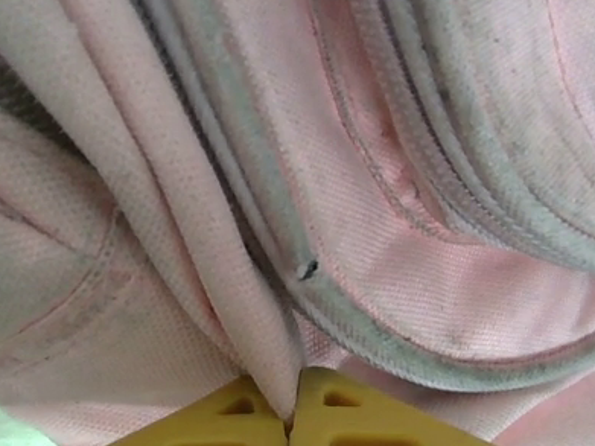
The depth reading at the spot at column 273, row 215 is 7.8 cm.
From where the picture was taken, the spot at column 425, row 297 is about 9.6 cm away.
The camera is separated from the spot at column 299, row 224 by 7.9 cm.
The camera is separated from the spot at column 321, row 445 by 7.1 cm.
